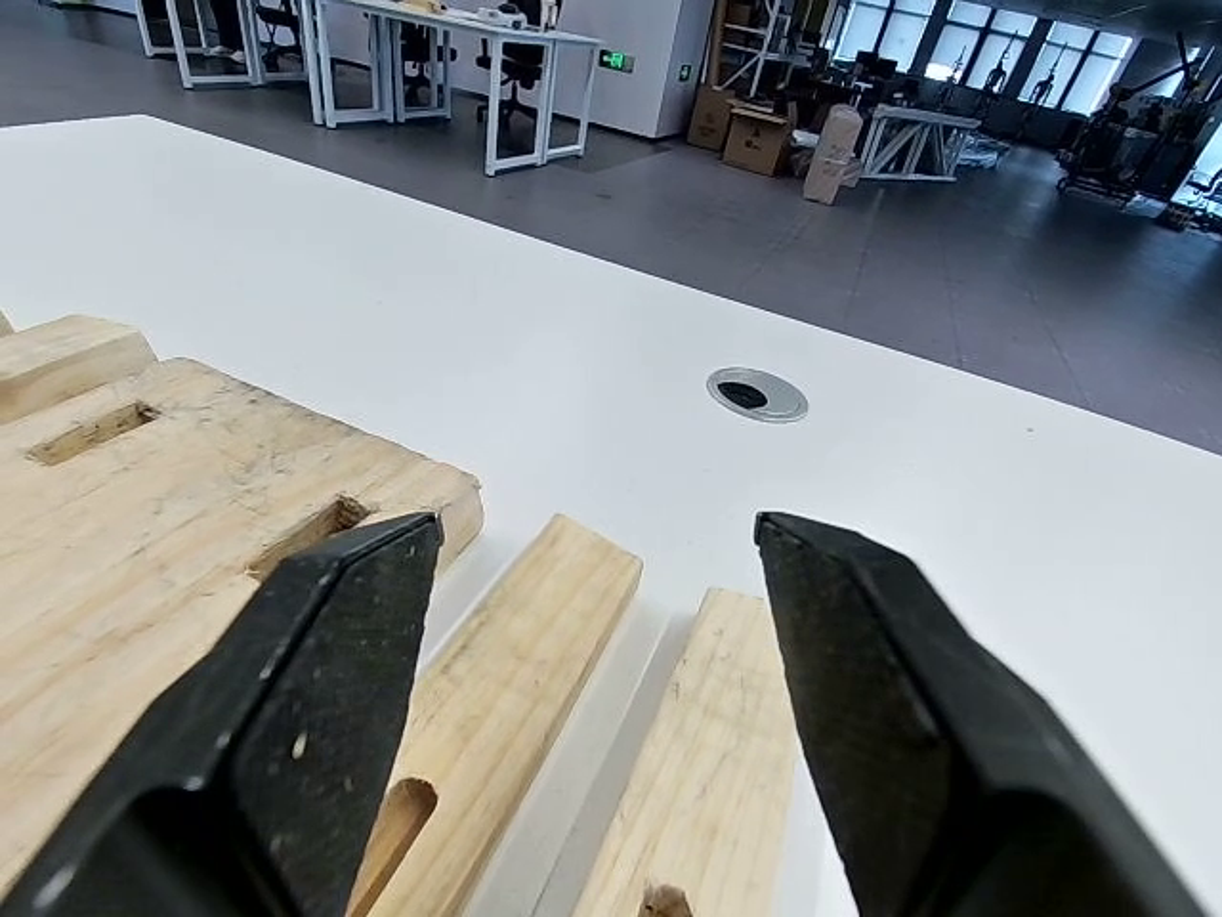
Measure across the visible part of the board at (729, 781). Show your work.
Physical span ≈ 3.4 cm
Endpoints: (643, 747), (786, 804)
Apparent span = √((786 - 643)² + (804 - 747)²) = 154 px
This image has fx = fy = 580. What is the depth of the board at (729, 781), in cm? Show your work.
Depth = focal length × physical span / apparent span = 580 × 3.4 / 154 = 12.8 cm
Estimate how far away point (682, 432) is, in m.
0.298
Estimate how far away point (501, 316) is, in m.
0.364
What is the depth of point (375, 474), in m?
0.191
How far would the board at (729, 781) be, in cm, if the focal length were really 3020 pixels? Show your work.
Depth = focal length × physical span / apparent span = 3020 × 3.4 / 154 = 66.7 cm
